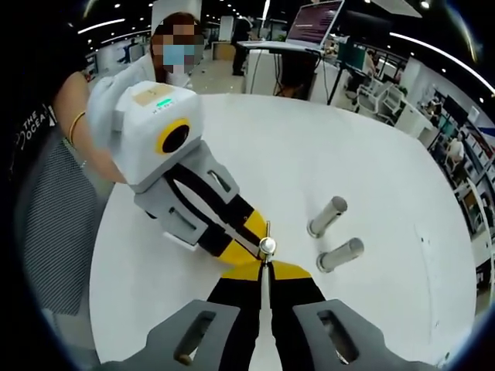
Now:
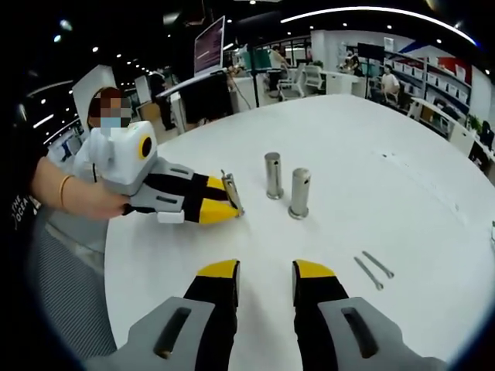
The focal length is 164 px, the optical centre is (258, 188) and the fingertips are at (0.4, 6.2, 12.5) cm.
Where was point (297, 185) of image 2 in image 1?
[344, 252]
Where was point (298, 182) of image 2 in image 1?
[346, 252]
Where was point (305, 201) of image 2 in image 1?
[338, 265]
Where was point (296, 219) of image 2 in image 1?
[319, 271]
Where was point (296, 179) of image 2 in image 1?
[347, 247]
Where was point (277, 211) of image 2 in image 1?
[308, 251]
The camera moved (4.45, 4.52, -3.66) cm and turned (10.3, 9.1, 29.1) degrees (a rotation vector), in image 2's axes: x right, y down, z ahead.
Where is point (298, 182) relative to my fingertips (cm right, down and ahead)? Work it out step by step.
In image 1: (346, 252)
Lens distortion: noticeable, but triangulation still works here
Corrected for the turn = (346, 252) rotated by (-10.3, -9.1, -29.1) degrees = (346, 235)
Disparity in y = 235 − 182 = 53 px
Pixels from centre = 235 − 188 = 47 px
Depth = (focal length × move down − pixels from centre × move ahead) / disparity = (164 × 4.52 − 47 × (-3.66)) / 53 = (741.28 − (-172.02)) / 53 = 913.3 / 53 = 17.2 cm
Right of the camera ≈ 4.4 cm
Down from the camera ≈ -0.6 cm
Offset = (right, down, depth) − fingertips = (4.4, -0.6, 17.2) − (0.4, 6.2, 12.5) = (4.0, -6.8, 4.7) cm
Between the fingers? no
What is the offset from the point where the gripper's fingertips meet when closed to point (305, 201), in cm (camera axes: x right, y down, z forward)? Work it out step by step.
In image 1: (338, 265)
Lens distortion: too large to triangulate
Depth ≈ 18.5 cm
Right of the camera ≈ 5.5 cm
Down from the camera ≈ 1.5 cm
Offset = (right, down, depth) − fingertips = (5.5, 1.5, 18.5) − (0.4, 6.2, 12.5) = (5.1, -4.7, 6.0) cm
Between the fingers? no
